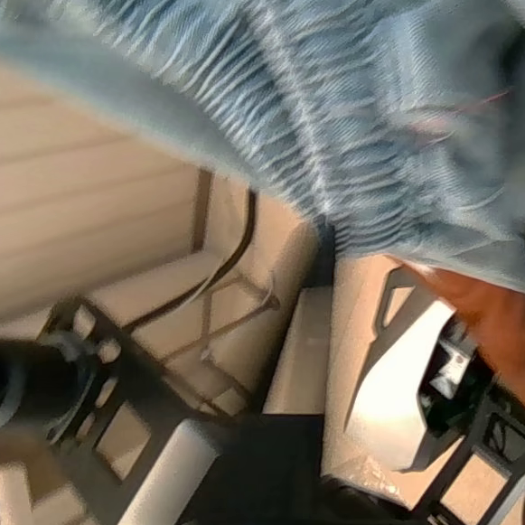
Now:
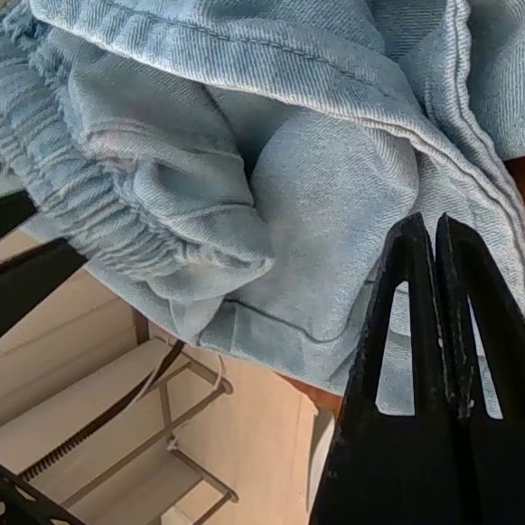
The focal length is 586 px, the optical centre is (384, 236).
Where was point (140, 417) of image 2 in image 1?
[183, 322]
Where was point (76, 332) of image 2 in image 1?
[139, 228]
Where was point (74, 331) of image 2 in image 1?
[137, 227]
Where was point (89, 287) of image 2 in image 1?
[159, 188]
